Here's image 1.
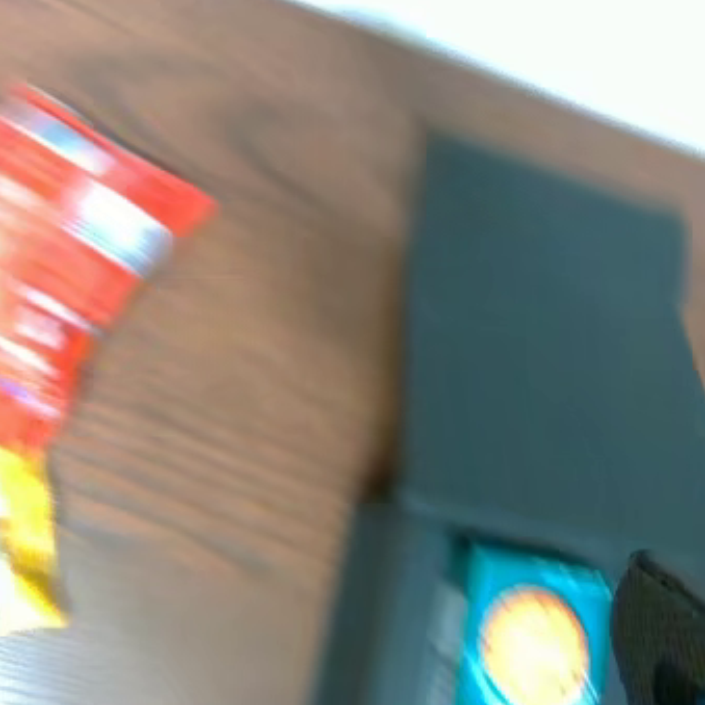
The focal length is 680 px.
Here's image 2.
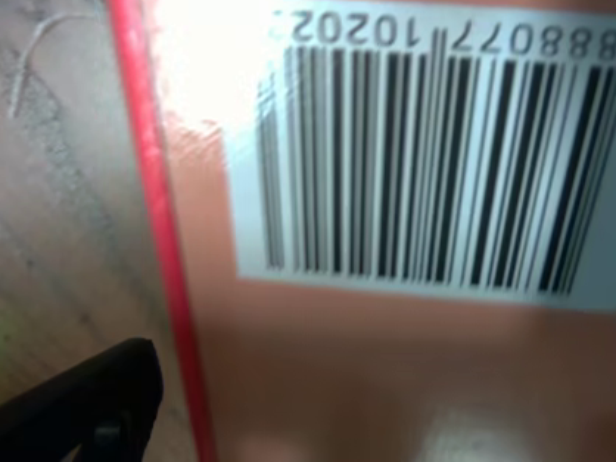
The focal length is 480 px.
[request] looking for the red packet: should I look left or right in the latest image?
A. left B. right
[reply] B
